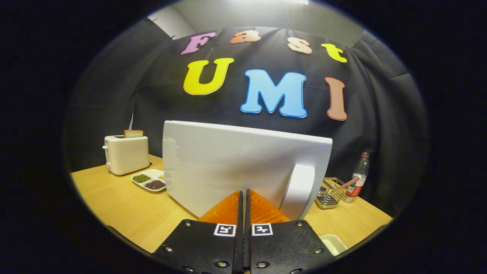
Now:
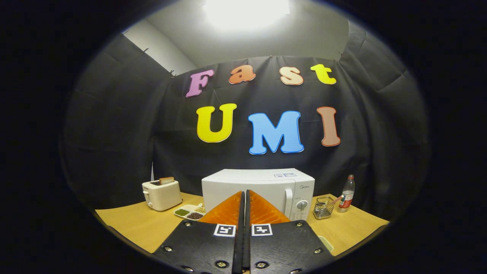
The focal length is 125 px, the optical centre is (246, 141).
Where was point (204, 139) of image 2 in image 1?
[190, 92]
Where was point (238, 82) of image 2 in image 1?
[240, 42]
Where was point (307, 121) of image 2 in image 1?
[313, 87]
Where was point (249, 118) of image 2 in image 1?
[246, 73]
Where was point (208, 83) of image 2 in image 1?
[207, 42]
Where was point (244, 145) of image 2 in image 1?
[235, 101]
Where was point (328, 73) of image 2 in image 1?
[340, 53]
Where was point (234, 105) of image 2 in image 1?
[231, 60]
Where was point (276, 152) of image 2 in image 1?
[273, 112]
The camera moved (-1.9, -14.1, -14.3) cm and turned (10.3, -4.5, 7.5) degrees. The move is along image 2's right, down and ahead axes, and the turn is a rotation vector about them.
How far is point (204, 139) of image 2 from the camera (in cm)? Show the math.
Same point in image 1: (190, 92)
Lens distortion: too large to triangulate
Depth by eye ≈ 82.4 cm
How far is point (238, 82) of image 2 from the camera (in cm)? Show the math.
Same point in image 1: (240, 42)
Lens distortion: too large to triangulate
Depth by eye ≈ 87.5 cm
